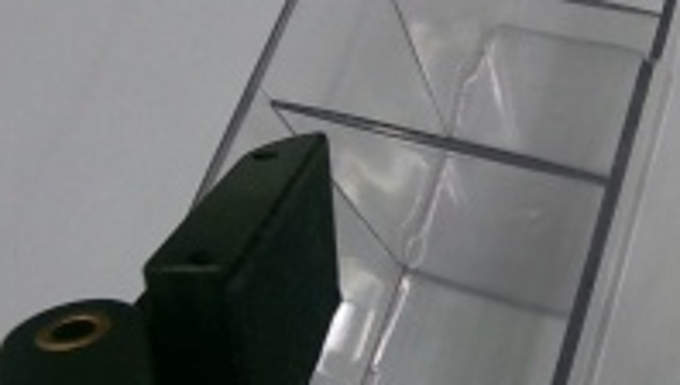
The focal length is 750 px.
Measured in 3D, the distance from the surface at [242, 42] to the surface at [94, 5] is 6 cm.
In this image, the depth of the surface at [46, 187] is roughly 27 cm.
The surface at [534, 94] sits 23 cm from the camera.
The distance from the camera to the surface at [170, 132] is 26 cm.
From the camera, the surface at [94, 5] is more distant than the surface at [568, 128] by 8 cm.
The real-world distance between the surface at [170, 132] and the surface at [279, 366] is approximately 19 cm.
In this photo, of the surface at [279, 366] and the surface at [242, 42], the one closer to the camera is the surface at [279, 366].
